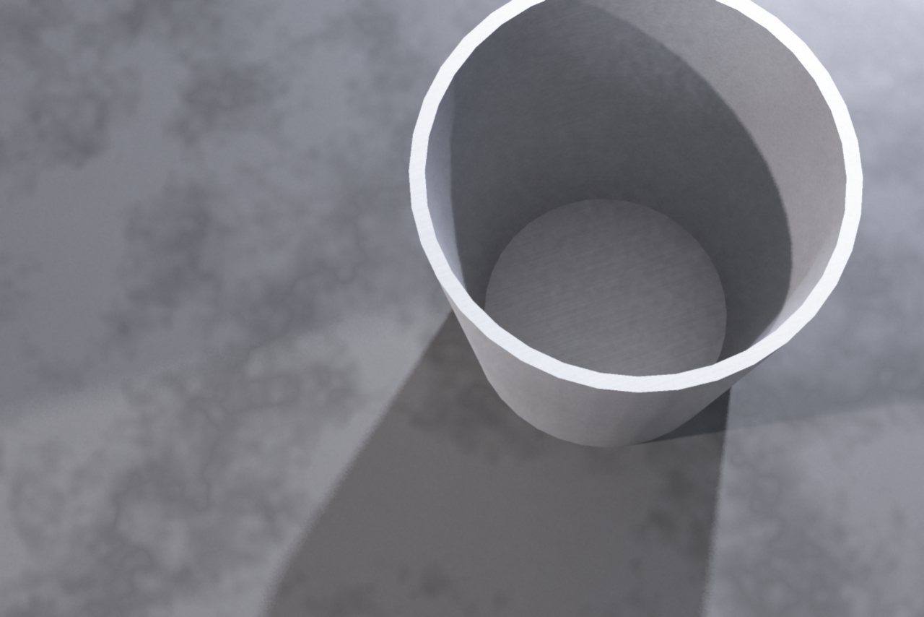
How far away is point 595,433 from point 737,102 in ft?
0.249

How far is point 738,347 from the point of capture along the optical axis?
50.0 cm

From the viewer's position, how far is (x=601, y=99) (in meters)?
0.495

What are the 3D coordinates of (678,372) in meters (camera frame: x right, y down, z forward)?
(0.048, 0.014, 0.521)

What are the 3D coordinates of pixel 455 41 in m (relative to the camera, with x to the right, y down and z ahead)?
(-0.001, -0.063, 0.550)

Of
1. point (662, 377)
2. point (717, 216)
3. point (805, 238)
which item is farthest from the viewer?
point (717, 216)

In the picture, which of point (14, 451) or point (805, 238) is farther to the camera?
point (14, 451)

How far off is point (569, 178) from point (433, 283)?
1.55 inches

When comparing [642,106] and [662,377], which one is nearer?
[662,377]

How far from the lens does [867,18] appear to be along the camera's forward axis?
553mm

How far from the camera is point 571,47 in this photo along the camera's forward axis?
0.475 metres

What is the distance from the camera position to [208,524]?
513 millimetres

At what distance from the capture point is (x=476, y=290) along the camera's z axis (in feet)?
1.679

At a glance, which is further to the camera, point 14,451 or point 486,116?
point 14,451

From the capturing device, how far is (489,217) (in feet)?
1.671

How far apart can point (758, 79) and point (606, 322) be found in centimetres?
7.9

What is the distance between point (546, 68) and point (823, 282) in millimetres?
78

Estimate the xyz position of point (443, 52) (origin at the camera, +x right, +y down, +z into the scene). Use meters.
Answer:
(-0.004, -0.060, 0.549)

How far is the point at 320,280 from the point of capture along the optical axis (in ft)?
1.742

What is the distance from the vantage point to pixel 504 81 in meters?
0.472

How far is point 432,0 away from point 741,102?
103 millimetres

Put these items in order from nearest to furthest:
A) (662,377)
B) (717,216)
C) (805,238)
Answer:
(662,377), (805,238), (717,216)
